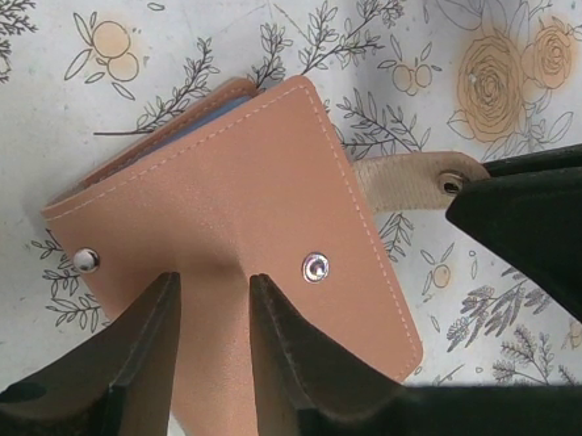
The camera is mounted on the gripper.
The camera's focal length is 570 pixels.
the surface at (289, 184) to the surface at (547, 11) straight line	15.7 cm.
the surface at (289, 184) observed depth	16.1 cm.
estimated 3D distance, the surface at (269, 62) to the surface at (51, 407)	13.2 cm.
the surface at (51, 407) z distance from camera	6.2 cm.
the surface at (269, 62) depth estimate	17.3 cm.
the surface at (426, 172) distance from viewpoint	17.3 cm.
